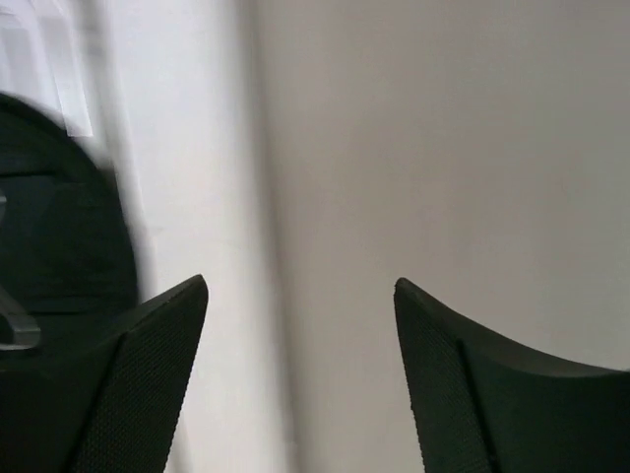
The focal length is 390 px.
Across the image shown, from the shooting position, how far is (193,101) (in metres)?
0.369

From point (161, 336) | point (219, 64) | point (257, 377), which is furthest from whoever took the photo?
point (257, 377)

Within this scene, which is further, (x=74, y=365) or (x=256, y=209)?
(x=256, y=209)

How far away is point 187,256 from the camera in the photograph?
0.403 m

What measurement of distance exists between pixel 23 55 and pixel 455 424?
13.36 inches

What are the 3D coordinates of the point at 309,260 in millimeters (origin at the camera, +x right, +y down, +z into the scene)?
(-6, 18, 386)

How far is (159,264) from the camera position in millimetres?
380

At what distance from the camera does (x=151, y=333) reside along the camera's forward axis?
9.9cm

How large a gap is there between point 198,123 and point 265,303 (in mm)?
191

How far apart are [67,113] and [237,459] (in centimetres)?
38.9

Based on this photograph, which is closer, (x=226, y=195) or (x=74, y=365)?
(x=74, y=365)

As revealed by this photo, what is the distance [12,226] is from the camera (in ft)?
0.858

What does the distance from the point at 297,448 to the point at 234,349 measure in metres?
0.138

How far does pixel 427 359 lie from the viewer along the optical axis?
105 millimetres

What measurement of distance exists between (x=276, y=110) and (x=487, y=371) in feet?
1.090

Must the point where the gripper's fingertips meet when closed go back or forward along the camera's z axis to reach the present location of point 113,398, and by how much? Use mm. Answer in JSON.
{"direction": "back", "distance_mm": 68}

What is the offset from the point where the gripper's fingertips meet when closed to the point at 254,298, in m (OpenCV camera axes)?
(-0.057, 0.042, 0.254)

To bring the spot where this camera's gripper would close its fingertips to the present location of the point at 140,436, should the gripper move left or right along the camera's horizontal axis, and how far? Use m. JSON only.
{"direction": "left", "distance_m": 0.037}

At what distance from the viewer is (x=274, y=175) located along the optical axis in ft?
1.227

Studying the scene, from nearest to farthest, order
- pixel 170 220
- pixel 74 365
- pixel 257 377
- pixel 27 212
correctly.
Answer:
pixel 74 365 → pixel 27 212 → pixel 170 220 → pixel 257 377

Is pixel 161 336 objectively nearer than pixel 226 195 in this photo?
Yes

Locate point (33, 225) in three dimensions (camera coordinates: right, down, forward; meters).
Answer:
(-0.201, -0.012, 0.272)

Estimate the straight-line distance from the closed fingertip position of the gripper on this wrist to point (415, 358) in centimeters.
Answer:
5.2

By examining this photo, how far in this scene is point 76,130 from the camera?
0.979 feet

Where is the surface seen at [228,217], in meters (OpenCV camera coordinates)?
(-0.088, -0.025, 0.391)

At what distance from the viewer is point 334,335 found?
0.398 meters

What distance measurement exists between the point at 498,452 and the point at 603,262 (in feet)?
1.110
